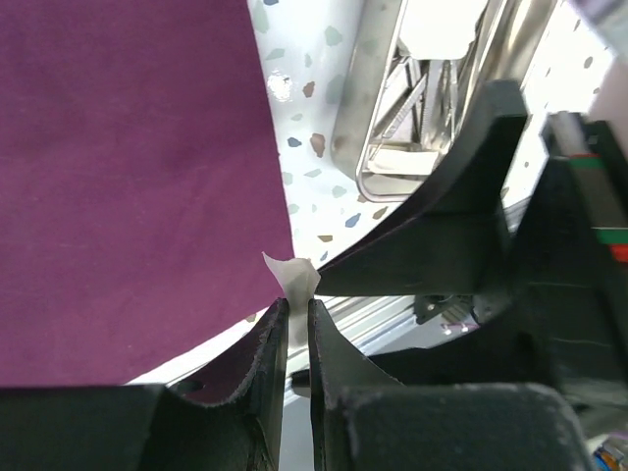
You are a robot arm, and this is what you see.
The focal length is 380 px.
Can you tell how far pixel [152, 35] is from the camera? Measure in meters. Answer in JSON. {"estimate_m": 0.195}
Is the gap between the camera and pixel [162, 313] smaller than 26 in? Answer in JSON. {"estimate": true}
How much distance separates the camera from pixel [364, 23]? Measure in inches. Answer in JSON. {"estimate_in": 10.2}
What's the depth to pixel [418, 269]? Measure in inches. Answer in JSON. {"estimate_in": 6.4}
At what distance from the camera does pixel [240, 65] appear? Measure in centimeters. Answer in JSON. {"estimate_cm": 22.6}
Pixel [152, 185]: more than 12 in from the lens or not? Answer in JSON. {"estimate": false}
